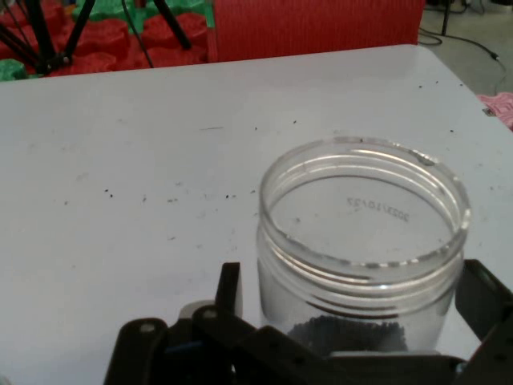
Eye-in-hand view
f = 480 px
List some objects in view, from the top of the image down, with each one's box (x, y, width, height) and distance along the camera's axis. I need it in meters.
black tripod: [0, 0, 192, 75], 0.781 m
red plastic block: [0, 0, 66, 35], 1.031 m
red plastic block: [214, 0, 211, 61], 0.697 m
green plastic block: [128, 8, 19, 26], 1.070 m
red plastic block: [142, 13, 66, 37], 0.910 m
red plastic block: [56, 19, 73, 40], 0.904 m
red plastic block: [0, 25, 38, 38], 0.875 m
red plastic block: [207, 28, 11, 35], 0.850 m
red plastic block: [116, 34, 26, 37], 0.854 m
red plastic block: [138, 46, 69, 22], 0.826 m
red plastic block: [50, 52, 66, 25], 0.811 m
pink cloth: [478, 92, 35, 40], 0.938 m

